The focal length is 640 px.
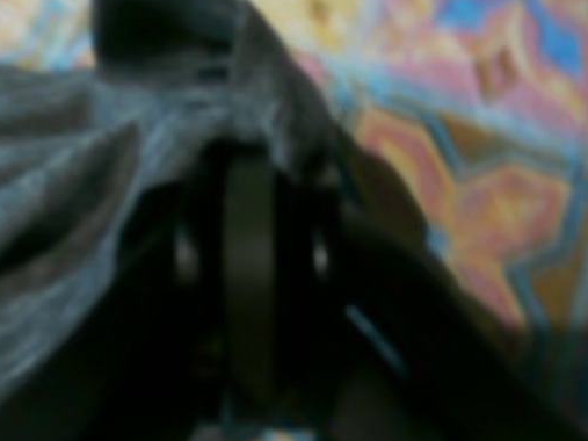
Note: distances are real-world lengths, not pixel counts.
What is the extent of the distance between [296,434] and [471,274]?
2.56 inches

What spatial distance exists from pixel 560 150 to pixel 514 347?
60 millimetres

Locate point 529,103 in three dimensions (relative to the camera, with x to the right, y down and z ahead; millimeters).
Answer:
(70, -34, 193)

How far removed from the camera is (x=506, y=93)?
19.4 centimetres

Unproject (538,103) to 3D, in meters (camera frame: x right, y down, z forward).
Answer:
(0.072, -0.034, 0.193)

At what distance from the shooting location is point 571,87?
194 millimetres

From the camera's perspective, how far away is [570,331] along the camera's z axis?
17.3cm

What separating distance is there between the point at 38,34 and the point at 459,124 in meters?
0.135

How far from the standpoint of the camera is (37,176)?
156 millimetres

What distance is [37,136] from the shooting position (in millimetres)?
165

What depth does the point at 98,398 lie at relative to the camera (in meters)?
0.064

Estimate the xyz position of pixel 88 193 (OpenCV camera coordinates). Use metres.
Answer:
(-0.051, -0.007, 0.157)

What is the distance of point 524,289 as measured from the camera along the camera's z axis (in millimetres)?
176

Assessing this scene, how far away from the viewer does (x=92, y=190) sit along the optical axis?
0.517 feet

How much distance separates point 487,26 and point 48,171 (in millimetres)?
137

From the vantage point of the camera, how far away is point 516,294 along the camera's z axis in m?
0.176

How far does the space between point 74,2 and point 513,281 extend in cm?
16.1
